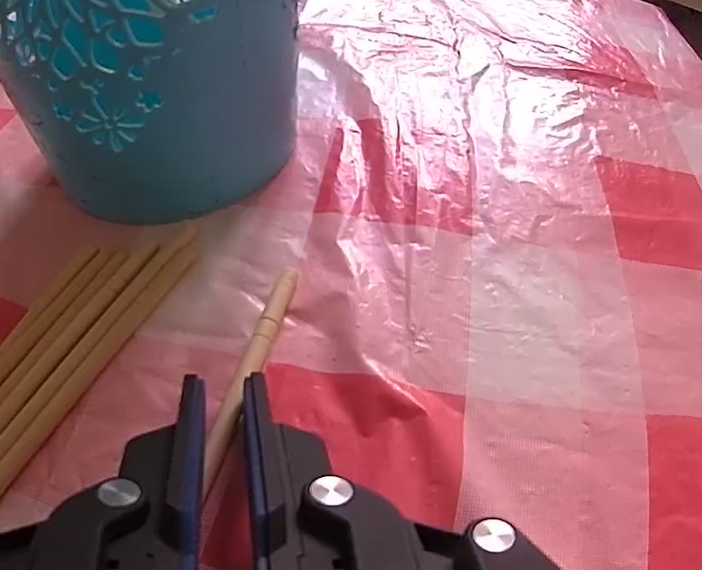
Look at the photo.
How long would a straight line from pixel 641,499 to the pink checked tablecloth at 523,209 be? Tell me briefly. Looks like 103 mm.
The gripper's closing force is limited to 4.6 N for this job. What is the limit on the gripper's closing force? The closing force is limited to 4.6 N.
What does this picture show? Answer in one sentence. A black gripper is positioned around a thin wooden stick on a red, pink and white checked tablecloth, near more sticks and a teal container.
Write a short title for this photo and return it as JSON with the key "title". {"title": "Gripper Over a Wooden Stick Beside a Teal Container"}
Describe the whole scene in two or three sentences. A shiny, wrinkled checked tablecloth in red, pink and white covers the surface. A teal container with a floral cut-out design stands at the upper left, with a group of thin wooden sticks lying below it. At the bottom, a black two-jawed gripper has a separate wooden stick between its jaws.
